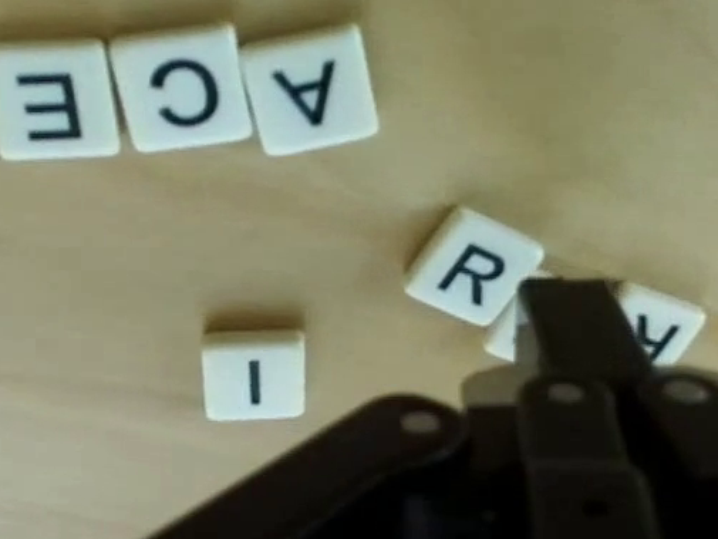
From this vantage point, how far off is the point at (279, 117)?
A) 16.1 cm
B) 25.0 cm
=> A) 16.1 cm
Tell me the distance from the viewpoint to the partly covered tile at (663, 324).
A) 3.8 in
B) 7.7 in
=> B) 7.7 in
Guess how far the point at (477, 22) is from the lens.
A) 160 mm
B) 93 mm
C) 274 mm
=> A) 160 mm
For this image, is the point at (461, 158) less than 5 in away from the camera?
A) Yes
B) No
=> B) No
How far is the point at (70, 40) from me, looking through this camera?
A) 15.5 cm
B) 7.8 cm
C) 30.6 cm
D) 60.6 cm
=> A) 15.5 cm
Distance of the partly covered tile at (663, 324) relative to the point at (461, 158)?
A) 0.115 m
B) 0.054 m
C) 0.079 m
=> B) 0.054 m
